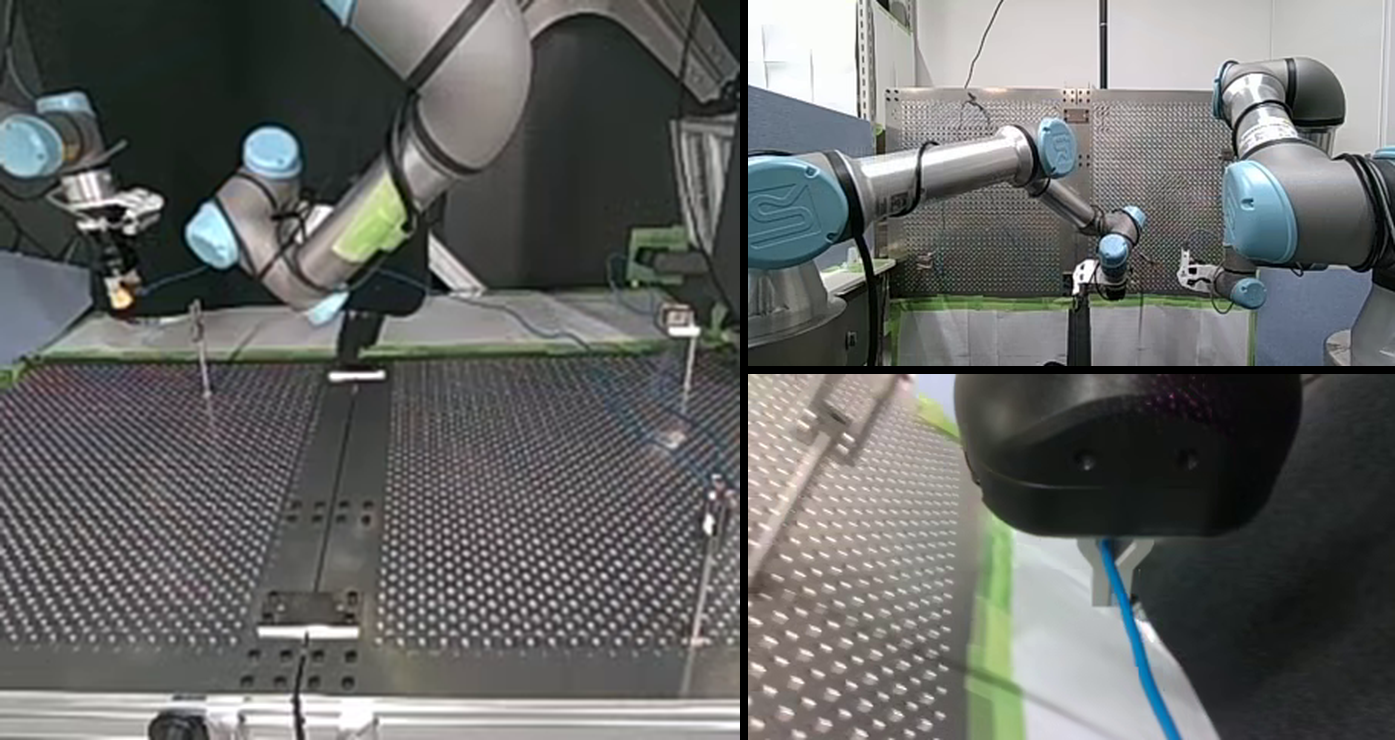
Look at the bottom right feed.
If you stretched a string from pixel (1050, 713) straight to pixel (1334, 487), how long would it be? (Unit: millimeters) approx. 498 millimetres
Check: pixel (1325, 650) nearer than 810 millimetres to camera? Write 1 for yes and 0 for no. 1
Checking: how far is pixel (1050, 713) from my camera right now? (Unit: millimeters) approx. 393 millimetres
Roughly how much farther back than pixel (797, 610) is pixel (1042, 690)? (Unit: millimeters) approx. 118 millimetres
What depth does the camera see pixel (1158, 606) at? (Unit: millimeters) approx. 770 millimetres
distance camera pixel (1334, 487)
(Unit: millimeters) approx. 630 millimetres
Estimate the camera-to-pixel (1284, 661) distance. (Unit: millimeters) approx. 630 millimetres
